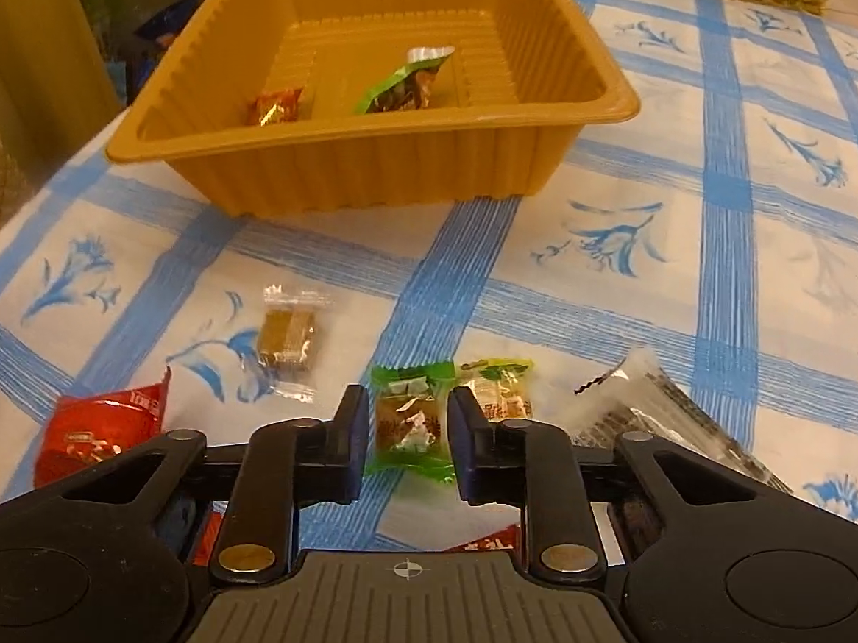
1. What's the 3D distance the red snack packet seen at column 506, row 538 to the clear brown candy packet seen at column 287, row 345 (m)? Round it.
about 0.10 m
